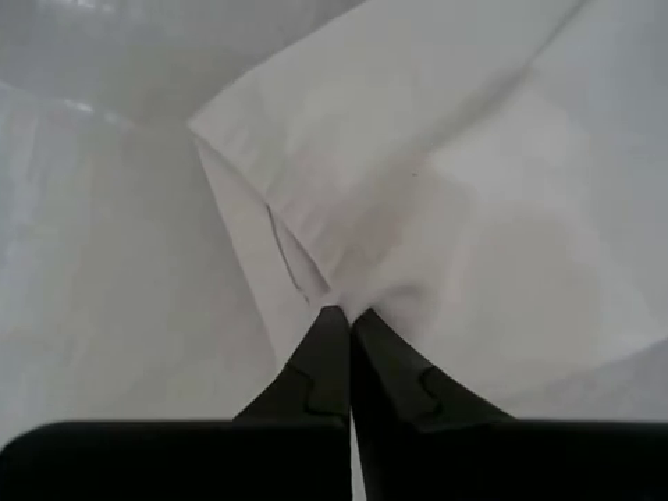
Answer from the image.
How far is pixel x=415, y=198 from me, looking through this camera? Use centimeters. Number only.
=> 16.0
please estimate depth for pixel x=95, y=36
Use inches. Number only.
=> 6.9
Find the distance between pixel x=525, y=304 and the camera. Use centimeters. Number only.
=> 16.3
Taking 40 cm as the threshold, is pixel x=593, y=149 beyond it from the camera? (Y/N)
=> N
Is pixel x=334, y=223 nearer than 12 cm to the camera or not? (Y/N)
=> N
